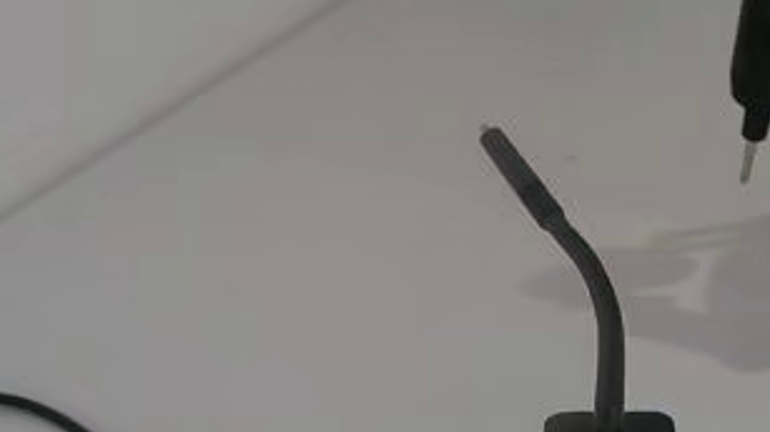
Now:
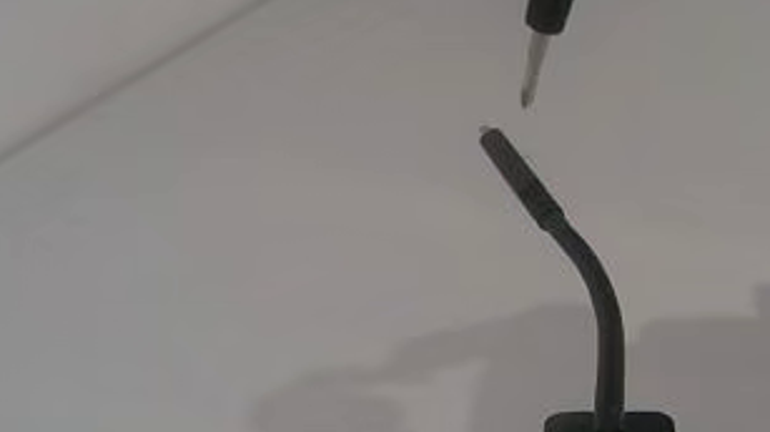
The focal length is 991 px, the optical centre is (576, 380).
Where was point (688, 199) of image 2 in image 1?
[722, 197]
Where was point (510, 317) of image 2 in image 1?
[558, 306]
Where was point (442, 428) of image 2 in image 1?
[498, 405]
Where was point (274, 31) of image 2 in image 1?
[330, 44]
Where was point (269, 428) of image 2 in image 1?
[341, 406]
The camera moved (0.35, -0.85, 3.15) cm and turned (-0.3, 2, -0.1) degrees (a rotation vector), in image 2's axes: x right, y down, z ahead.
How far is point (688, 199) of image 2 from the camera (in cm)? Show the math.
Same point in image 1: (722, 197)
Lens distortion: small
Corrected for the turn = (722, 197) rotated by (0.3, -2, 0.1) degrees = (687, 193)
Parallax in y = 193 − 199 = -6 px, too small to triangulate
Depth by eye ≈ 41.8 cm
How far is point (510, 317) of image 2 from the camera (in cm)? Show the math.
Same point in image 1: (558, 306)
Lens distortion: small
Corrected for the turn = (558, 306) rotated by (0.3, -2, 0.1) degrees = (523, 301)
Parallax in y = 301 − 317 = -16 px
Pixels from centre = 301 − 380 = -79 px
Depth = (focal length × move down − pixels from centre × move ahead) / parallax = (991 × (-0.85) − (-79) × 3.15) / (-16) = (-842.35 − (-248.85)) / (-16) = -593.5 / (-16) = 37.1 cm
